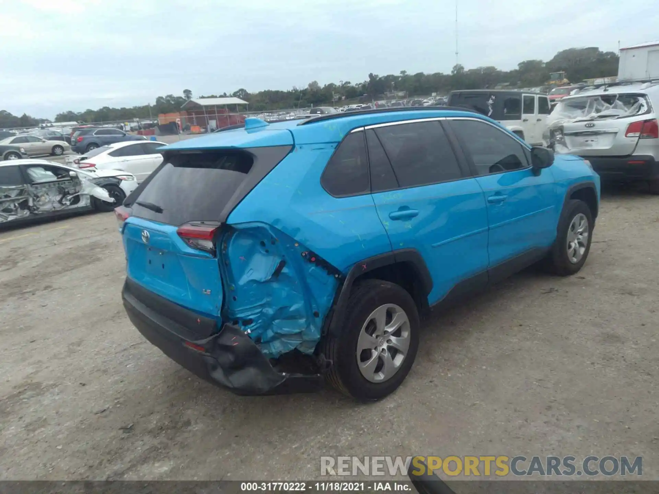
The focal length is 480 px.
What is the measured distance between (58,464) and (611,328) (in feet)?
13.4

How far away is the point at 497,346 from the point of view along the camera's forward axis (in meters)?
3.80

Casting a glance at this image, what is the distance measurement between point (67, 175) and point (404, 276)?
387 inches

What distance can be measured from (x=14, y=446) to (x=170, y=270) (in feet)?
5.27

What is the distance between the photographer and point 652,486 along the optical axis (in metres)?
2.40

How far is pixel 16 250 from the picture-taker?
27.3ft

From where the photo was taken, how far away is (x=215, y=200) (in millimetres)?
2730

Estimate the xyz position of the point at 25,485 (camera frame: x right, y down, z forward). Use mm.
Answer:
(-1748, 1377, 2781)

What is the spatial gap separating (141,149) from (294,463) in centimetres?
1266

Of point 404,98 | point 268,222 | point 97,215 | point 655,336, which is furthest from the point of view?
point 404,98

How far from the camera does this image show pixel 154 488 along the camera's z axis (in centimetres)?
267

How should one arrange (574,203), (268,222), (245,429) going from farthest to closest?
(574,203), (245,429), (268,222)

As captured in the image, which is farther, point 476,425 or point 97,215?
point 97,215

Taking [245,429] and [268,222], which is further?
[245,429]

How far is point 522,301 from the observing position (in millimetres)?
4578

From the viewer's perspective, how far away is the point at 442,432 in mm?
2879

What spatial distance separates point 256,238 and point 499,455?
180 cm

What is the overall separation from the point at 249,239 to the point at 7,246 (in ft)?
26.5

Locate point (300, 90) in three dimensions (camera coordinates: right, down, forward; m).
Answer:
(-1.61, -8.59, 26.48)

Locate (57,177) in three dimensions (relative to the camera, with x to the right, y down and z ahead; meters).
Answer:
(-5.94, -1.52, 10.55)

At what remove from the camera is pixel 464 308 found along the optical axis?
4.53 m

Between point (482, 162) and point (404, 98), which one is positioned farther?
point (404, 98)

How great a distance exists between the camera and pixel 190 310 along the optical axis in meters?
2.81
